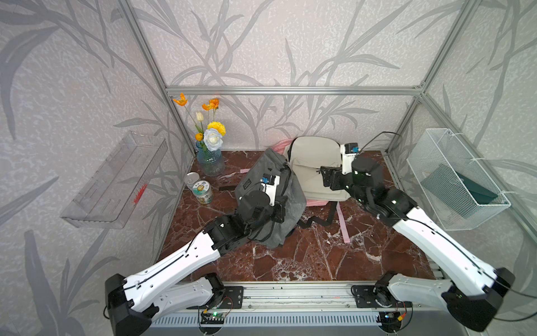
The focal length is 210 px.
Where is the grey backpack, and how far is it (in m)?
(276, 234), 0.721 m
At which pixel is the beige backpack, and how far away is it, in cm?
(308, 157), 109.6 cm
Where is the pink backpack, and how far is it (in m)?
(281, 146), 1.186 m
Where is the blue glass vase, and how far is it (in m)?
(211, 163), 1.043 m
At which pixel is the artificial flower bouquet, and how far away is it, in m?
(211, 136), 0.817 m
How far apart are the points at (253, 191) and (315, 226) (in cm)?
50.4
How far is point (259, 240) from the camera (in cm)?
69.9
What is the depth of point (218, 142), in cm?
83.3
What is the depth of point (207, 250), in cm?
45.8
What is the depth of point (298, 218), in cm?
69.7
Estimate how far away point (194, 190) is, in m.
0.955
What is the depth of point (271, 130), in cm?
117.0
